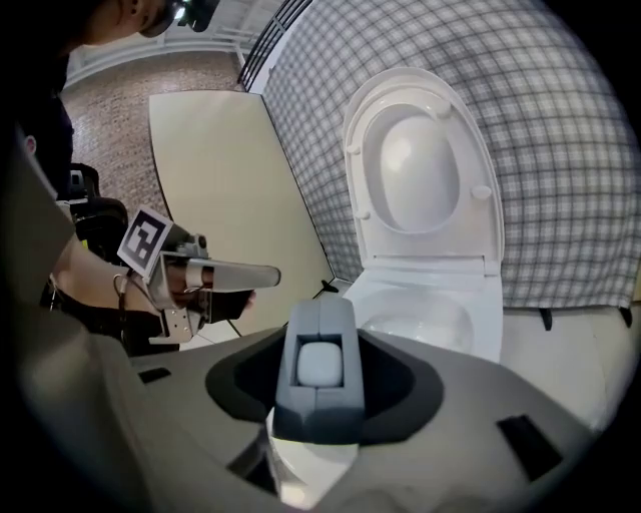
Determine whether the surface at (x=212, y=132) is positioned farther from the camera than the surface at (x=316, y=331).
yes
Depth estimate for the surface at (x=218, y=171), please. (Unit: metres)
0.735m
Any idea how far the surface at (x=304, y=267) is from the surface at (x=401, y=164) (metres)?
0.938m
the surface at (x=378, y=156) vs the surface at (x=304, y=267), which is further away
the surface at (x=304, y=267)
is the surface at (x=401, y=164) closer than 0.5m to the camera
yes
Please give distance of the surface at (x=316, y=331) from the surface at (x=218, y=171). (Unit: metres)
1.047m
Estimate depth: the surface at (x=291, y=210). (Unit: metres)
1.091m
